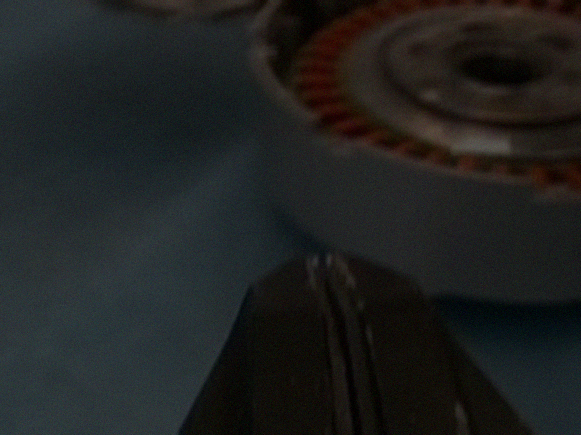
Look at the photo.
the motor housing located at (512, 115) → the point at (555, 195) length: 0.027 meters
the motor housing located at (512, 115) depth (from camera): 0.156 meters
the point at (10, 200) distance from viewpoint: 0.182 meters
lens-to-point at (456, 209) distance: 0.138 meters
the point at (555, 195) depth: 0.134 meters
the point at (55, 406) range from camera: 0.142 meters
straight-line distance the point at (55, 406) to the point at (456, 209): 0.071 meters
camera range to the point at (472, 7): 0.191 meters
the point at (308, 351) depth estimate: 0.078 meters
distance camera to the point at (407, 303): 0.084 meters
